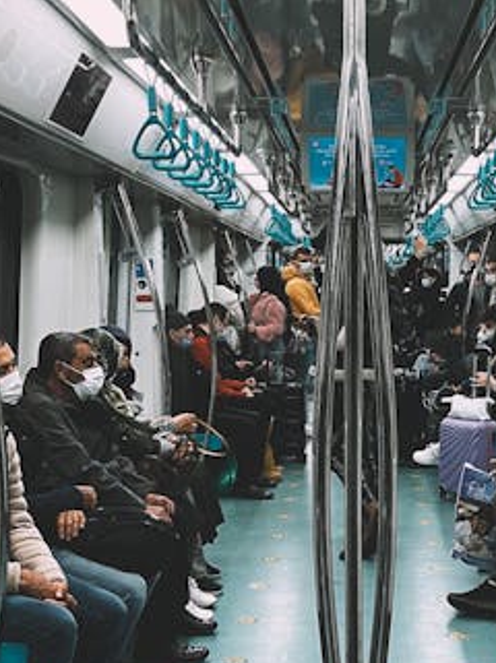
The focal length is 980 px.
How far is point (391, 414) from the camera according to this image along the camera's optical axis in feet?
6.02

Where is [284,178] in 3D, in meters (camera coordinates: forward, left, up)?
(11.11, -0.42, 1.68)

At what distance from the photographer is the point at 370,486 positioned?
5.86 metres

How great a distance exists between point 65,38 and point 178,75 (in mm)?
920

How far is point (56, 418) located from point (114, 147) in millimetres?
1992

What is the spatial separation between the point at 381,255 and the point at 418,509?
5662 millimetres

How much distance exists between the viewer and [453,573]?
5564 mm

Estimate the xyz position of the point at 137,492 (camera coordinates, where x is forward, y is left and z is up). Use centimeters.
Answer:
(462, 52, -76)

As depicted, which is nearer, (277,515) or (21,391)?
(21,391)

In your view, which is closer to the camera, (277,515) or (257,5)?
(257,5)

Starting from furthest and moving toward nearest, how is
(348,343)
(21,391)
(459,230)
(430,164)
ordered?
(459,230), (430,164), (21,391), (348,343)

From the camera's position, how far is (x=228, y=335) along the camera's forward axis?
8.40 meters

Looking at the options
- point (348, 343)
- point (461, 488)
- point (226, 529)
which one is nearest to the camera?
point (348, 343)

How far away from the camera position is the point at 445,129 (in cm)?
745

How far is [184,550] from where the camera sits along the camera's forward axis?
4.53 meters

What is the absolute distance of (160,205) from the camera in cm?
763

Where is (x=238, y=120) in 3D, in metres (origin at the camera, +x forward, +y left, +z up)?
(6.99, 0.05, 1.45)

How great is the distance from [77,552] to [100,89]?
7.54 feet

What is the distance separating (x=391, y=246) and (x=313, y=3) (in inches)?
618

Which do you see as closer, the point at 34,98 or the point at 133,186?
the point at 34,98

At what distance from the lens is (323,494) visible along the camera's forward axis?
1813mm

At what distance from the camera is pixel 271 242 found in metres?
12.5

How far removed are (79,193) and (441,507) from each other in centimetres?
352
